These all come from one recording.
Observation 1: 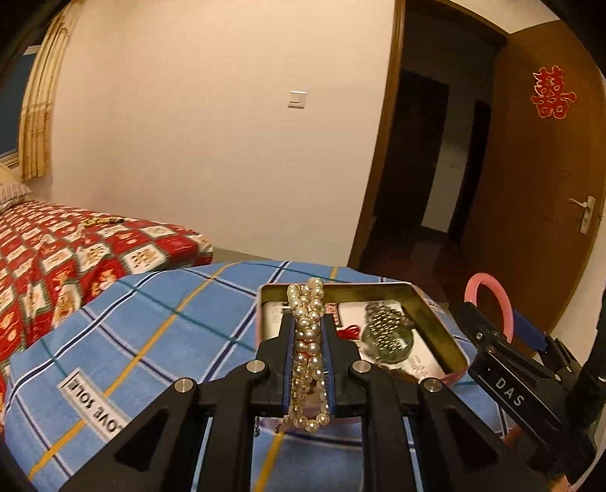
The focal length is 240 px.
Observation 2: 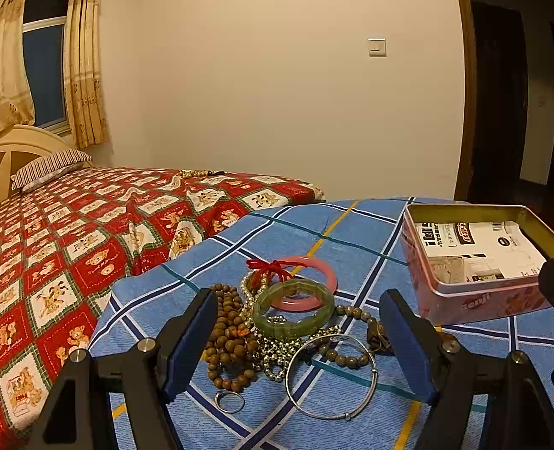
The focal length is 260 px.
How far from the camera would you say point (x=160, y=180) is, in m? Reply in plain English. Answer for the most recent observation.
Seen from the camera, point (x=160, y=180) lies at a depth of 0.701 meters.

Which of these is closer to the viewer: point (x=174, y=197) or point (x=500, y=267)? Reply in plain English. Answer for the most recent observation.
Out of point (x=174, y=197) and point (x=500, y=267), closest to the camera is point (x=500, y=267).

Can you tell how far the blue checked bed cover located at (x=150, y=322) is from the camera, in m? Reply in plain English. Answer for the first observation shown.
Seen from the camera, the blue checked bed cover located at (x=150, y=322) lies at a depth of 0.218 meters.

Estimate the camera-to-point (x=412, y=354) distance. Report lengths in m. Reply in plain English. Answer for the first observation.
Relative to the camera, point (x=412, y=354) sits at a depth of 0.231 meters.

